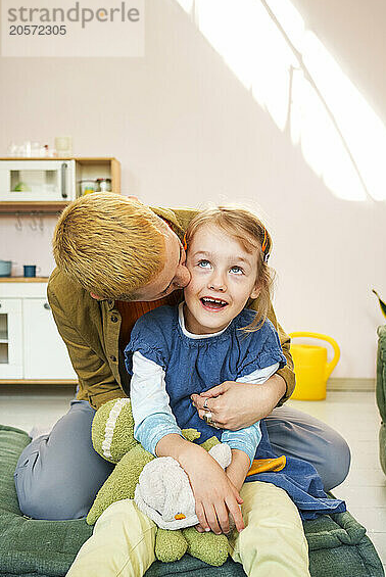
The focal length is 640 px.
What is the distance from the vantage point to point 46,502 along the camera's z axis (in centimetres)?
154

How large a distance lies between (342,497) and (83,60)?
321 cm

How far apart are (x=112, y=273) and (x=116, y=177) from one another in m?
2.90

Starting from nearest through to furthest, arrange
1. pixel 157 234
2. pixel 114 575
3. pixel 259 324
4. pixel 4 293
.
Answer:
pixel 114 575, pixel 157 234, pixel 259 324, pixel 4 293

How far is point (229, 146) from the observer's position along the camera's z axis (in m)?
4.23

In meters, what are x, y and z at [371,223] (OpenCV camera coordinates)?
(1.18, -0.43, 4.22)

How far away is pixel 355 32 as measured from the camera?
13.6ft

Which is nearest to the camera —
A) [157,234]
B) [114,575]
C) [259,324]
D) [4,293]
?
[114,575]

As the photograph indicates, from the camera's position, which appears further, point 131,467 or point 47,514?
point 47,514

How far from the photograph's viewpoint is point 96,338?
67.9 inches

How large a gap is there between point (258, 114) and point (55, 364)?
207cm

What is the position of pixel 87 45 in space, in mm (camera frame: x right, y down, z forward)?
(-692, -1592, 4177)

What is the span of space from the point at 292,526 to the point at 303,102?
11.5 feet

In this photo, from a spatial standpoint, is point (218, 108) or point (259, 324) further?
point (218, 108)

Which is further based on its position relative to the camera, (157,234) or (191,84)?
(191,84)

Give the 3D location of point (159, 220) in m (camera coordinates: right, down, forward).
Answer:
(-0.07, -0.14, 1.32)

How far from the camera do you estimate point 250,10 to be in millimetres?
4161

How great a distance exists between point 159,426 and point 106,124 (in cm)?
326

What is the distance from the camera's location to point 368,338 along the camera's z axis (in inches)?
167

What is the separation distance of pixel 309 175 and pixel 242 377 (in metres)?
3.02

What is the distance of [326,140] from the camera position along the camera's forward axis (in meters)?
4.20

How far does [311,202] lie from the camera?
167 inches

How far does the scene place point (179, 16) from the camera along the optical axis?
13.7 ft
